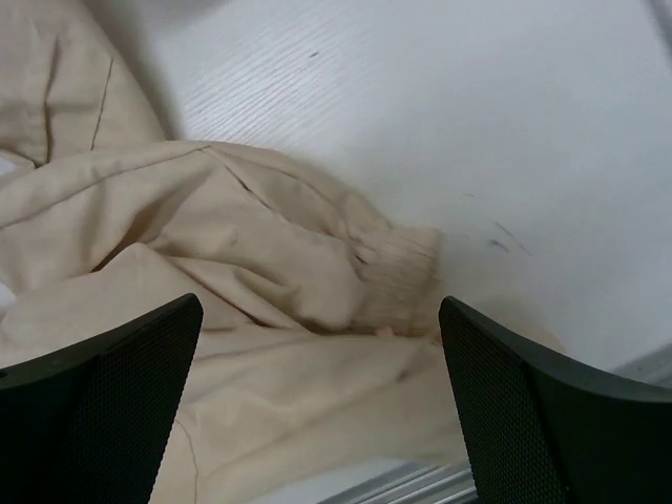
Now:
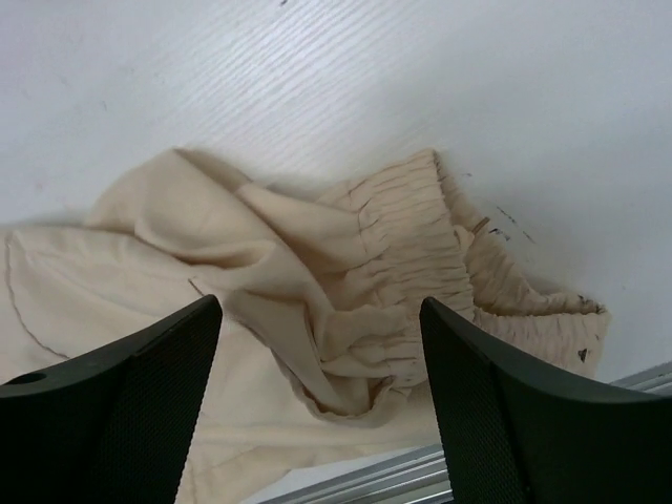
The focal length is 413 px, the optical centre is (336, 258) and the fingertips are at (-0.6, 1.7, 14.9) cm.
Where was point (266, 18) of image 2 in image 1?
[298, 67]
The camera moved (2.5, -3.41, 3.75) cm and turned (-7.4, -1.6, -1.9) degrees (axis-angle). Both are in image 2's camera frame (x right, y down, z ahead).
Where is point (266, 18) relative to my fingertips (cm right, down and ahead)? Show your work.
In image 1: (298, 67)
Lens distortion: small
Without the rotation = (298, 67) rotated by (7.4, 1.6, 1.9) degrees = (315, -3)
Parallax in x = 315 - 266 = 49 px
Pixels from centre = 315 - 336 = -21 px
Depth = (focal length * move right - pixels from centre * move ahead) / parallax = (413 * 2.5 - (-21) * 3.75) / 49 = (1032.5 - (-78.75)) / 49 = 1111.25 / 49 = 22.7 cm
Right of the camera ~ -3.9 cm
Down from the camera ~ -13.4 cm
Offset = (right, down, depth) - fingertips = (-3.9, -13.4, 22.7) - (-0.6, 1.7, 14.9) = (-3.3, -15.1, 7.8) cm
Between the fingers? no
